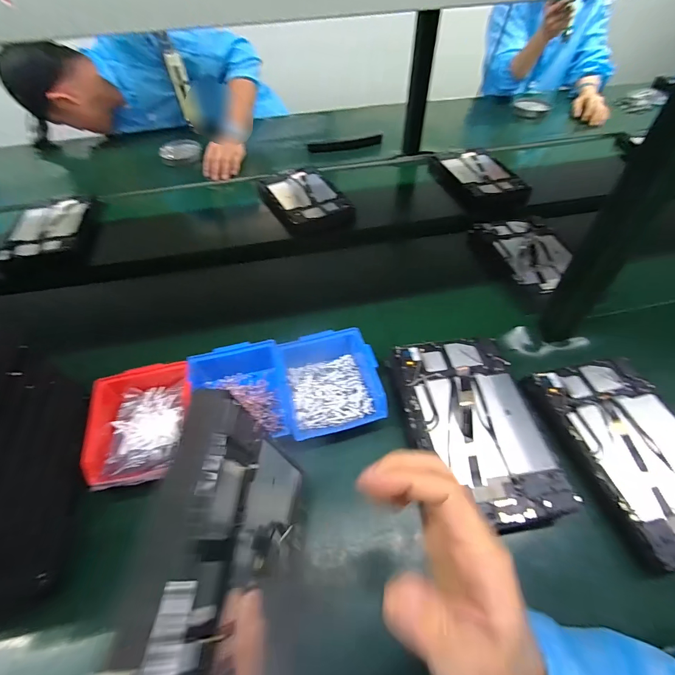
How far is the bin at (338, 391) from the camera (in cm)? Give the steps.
Endpoints: (278, 389), (378, 365)
Physical size ≈ 14.4 cm
Apparent size = √((378 - 278)² + (389 - 365)²) = 103 px
Focal length ≈ 350 px
Depth = focal length × physical size / apparent size = 350 × 14.4 / 103 = 48.9 cm
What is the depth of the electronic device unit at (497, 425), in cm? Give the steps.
Endpoints: (425, 343), (527, 529)
Physical size ≈ 27.3 cm
Apparent size = √((527 - 425)² + (529 - 343)²) = 212 px
Depth = focal length × physical size / apparent size = 350 × 27.3 / 212 = 45.1 cm
